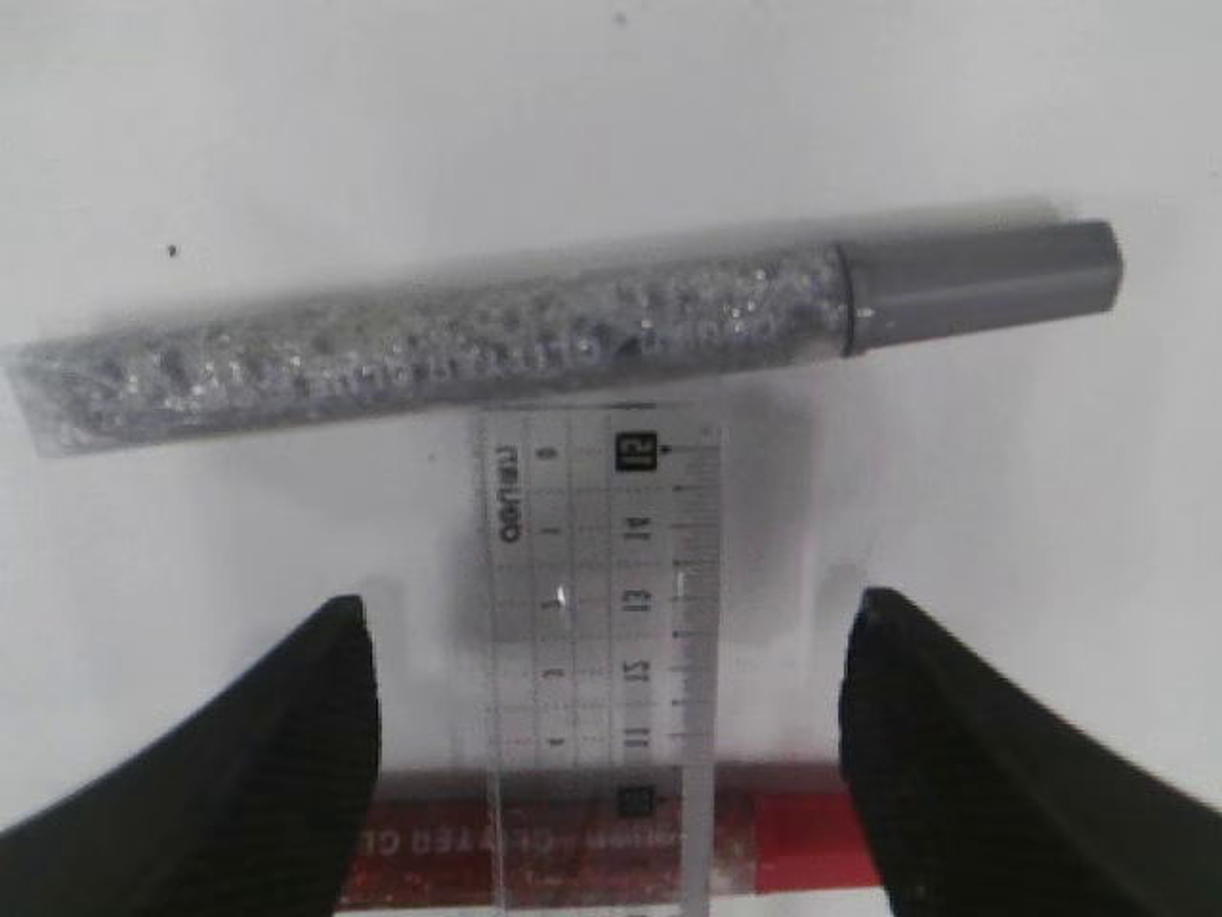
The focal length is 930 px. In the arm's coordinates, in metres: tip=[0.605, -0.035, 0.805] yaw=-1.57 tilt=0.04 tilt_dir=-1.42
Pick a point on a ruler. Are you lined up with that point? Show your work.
Ruler: pixel (602, 575)
Where the gripper would land: (606, 620)
Offset right in the picture ≈ 0.000 m
Offset up in the picture ≈ 0.008 m
Picture right, in the arm's axes = (cos(yaw), sin(yaw)) = (cos(-1.57), sin(-1.57)) = (0.001, -1.000)
Picture up, in the arm's axes = (-sin(yaw), cos(yaw)) = (1.000, 0.001)
Move = offset right × picture right + offset up × picture up = 0.000 × (0.001, -1.000) + 0.008 × (1.000, 0.001) = (0.008, 0.000) m
New position = tip + move = (0.605, -0.035) + (0.008, 0.000) = (0.613, -0.035) m
Distance to move = √(0.008² + 0.000²) = 0.008 m
Lined up (within 0.02 m)? 0.008 < 0.02, so yes
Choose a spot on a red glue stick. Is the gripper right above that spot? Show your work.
Red glue stick: pixel (575, 849)
Where the gripper would land: (606, 620)
Offset right in the picture ≈ -0.004 m
Offset up in the picture ≈ -0.036 m
Picture right, in the arm's axes = (cos(yaw), sin(yaw)) = (cos(-1.57), sin(-1.57)) = (0.001, -1.000)
Picture up, in the arm's axes = (-sin(yaw), cos(yaw)) = (1.000, 0.001)
Move = offset right × picture right + offset up × picture up = -0.004 × (0.001, -1.000) + (-0.036) × (1.000, 0.001) = (-0.036, 0.004) m
New position = tip + move = (0.605, -0.035) + (-0.036, 0.004) = (0.569, -0.031) m
Distance to move = √((-0.036)² + 0.004²) = 0.036 m
Lined up (within 0.02 m)? 0.036 ≥ 0.02, so no
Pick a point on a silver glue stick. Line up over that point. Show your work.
Silver glue stick: pixel (480, 344)
Where the gripper would land: (606, 620)
Offset right in the picture ≈ -0.014 m
Offset up in the picture ≈ 0.037 m
Picture right, in the arm's axes = (cos(yaw), sin(yaw)) = (cos(-1.57), sin(-1.57)) = (0.001, -1.000)
Picture up, in the arm's axes = (-sin(yaw), cos(yaw)) = (1.000, 0.001)
Move = offset right × picture right + offset up × picture up = -0.014 × (0.001, -1.000) + 0.037 × (1.000, 0.001) = (0.037, 0.014) m
New position = tip + move = (0.605, -0.035) + (0.037, 0.014) = (0.642, -0.021) m
Distance to move = √(0.037² + 0.014²) = 0.040 m
Lined up before the move (within 0.02 m)? 0.040 ≥ 0.02, so no
